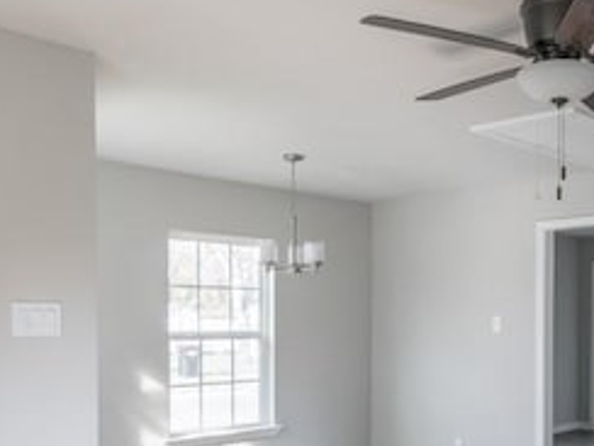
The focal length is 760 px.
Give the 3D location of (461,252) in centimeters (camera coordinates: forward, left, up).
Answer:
(603, -134, -24)

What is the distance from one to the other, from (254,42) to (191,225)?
2.86 meters

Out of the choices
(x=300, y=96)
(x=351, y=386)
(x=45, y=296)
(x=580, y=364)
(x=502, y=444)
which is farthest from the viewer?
(x=580, y=364)

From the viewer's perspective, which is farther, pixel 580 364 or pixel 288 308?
pixel 580 364

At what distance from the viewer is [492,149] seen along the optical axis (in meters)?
4.70

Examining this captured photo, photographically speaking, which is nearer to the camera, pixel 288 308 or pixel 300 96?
pixel 300 96

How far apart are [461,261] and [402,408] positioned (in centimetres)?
142

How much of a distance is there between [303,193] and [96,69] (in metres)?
3.03

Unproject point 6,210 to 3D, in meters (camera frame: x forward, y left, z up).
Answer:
(3.16, 1.05, 0.02)

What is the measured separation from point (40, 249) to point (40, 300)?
198mm

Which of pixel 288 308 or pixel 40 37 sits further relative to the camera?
pixel 288 308

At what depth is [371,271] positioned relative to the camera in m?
6.85

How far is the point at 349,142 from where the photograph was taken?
15.3ft

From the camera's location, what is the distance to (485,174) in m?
5.48

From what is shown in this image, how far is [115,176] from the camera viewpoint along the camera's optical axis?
561cm

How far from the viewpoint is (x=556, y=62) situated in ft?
7.68

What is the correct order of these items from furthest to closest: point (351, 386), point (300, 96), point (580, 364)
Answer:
point (580, 364)
point (351, 386)
point (300, 96)

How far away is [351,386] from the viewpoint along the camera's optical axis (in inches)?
262

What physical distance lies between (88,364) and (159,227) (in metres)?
2.54

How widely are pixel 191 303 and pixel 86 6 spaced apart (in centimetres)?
326

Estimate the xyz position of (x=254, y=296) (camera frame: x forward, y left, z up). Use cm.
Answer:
(629, 31, -61)

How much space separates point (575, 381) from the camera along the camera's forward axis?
8862 millimetres

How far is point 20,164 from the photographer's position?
3213 mm
